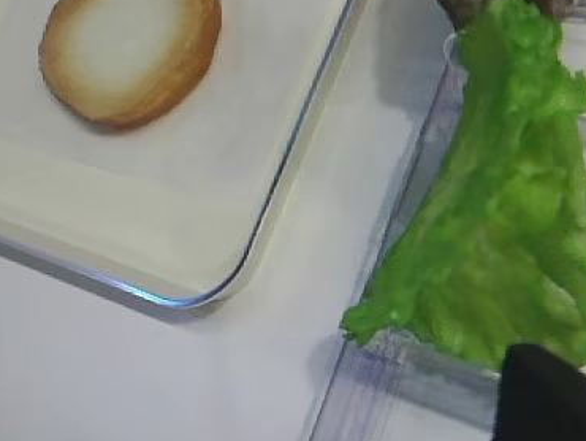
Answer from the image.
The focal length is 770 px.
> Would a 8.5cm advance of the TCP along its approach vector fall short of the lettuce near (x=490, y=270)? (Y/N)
Y
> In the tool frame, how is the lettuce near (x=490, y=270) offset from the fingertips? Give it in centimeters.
7.3cm to the right, 3.3cm down, 10.9cm forward
